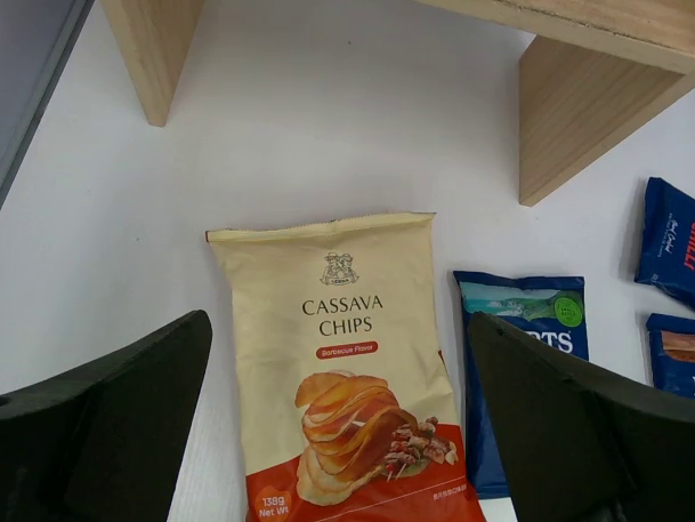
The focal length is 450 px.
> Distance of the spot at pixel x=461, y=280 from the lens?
0.415 meters
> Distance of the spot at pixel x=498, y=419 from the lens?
0.124 meters
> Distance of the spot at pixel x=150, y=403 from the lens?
0.102 meters
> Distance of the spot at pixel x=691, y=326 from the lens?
0.445 meters
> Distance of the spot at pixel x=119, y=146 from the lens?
0.412 meters
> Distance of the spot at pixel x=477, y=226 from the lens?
0.456 meters
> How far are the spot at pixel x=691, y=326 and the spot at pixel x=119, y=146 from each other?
0.587 meters
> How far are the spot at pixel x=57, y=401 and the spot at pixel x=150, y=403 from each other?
0.029 meters
